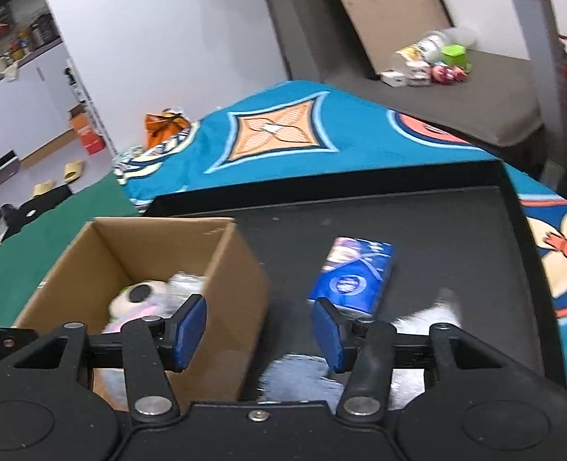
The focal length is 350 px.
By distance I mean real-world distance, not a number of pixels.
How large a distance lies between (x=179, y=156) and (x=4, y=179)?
259.5cm

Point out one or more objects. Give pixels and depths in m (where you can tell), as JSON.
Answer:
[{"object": "blue tissue pack", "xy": [354, 275], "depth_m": 0.266}, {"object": "burger plush", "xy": [137, 299]}]

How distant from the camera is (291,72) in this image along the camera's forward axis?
1.60 metres

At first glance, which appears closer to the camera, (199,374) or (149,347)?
(149,347)

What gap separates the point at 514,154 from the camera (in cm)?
40.7

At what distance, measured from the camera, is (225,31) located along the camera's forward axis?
4.501 ft

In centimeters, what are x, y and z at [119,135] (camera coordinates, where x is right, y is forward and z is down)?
(-71.7, 139.7, -41.6)

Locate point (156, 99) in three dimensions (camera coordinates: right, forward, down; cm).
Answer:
(-54.2, 138.5, -56.6)

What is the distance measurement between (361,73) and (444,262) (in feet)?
1.81

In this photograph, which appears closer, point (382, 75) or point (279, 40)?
point (382, 75)

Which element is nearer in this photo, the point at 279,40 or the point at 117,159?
the point at 117,159

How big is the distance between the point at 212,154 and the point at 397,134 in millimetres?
274

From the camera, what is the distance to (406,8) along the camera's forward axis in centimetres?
68.0

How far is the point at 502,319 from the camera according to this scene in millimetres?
223

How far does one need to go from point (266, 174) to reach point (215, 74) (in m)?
1.22

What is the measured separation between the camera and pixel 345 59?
2.240 ft

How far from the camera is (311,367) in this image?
23.0 centimetres

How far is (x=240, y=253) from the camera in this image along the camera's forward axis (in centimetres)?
23.7
